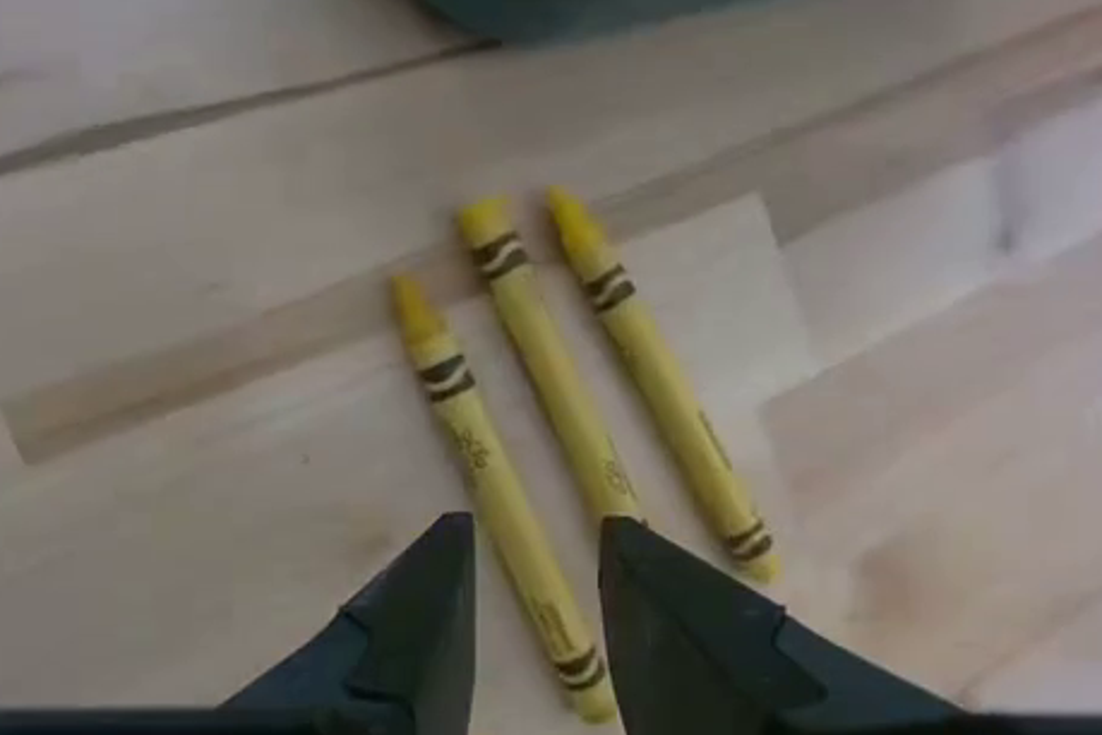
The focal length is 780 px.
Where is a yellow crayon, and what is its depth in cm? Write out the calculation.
Pixel: (514, 527)
Edges: (397, 277), (603, 719)
Apparent size = sqrt((603 - 397)^2 + (719 - 277)^2) = 488 px
Actual size: about 9.3 cm
Depth = focal length * actual size / apparent size = 780 * 9.3 / 488 = 14.9 cm
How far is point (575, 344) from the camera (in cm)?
15.6
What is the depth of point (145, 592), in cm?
12.5
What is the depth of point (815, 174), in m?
0.18
